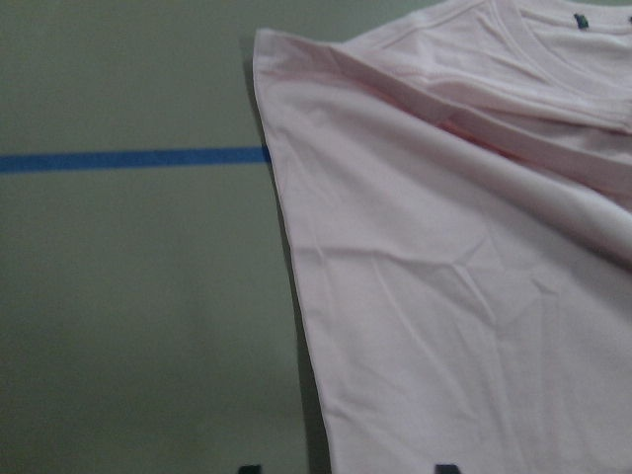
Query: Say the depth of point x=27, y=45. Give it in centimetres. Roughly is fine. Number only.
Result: 23
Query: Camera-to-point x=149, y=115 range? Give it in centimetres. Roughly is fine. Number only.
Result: 23
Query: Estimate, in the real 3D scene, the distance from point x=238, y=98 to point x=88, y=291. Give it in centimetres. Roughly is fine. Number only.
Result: 12
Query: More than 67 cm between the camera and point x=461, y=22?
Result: No
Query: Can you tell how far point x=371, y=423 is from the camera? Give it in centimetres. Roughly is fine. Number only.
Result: 20
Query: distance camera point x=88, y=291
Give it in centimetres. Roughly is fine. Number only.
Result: 21
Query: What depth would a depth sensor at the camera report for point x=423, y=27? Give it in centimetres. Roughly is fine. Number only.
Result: 27
